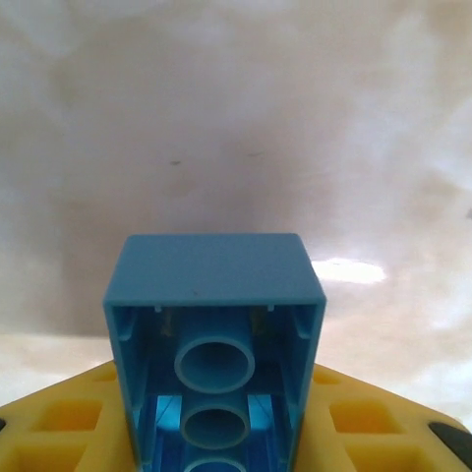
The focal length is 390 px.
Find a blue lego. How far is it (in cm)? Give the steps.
Location: (213, 315)
Edge pixels: (113, 353), (315, 353)
Size in pixels = 315 − 113 = 202 px
True size ≈ 3.2 cm
Depth = focal length × true size ÷ size in pixels = 390 × 3.2 ÷ 202 = 6.2 cm
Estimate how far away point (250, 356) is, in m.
0.07
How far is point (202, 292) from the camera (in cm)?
6.0
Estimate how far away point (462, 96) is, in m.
0.08
